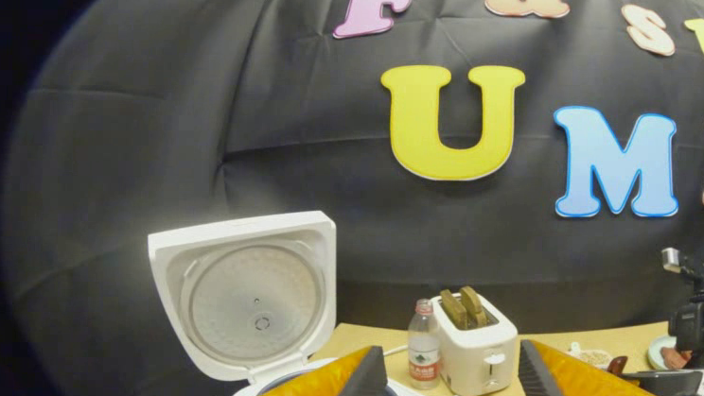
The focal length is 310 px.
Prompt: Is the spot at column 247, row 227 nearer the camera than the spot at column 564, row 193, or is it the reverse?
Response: spot at column 247, row 227

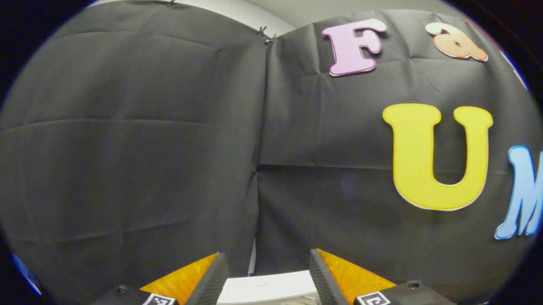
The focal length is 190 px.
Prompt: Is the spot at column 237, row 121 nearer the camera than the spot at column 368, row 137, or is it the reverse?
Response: spot at column 368, row 137

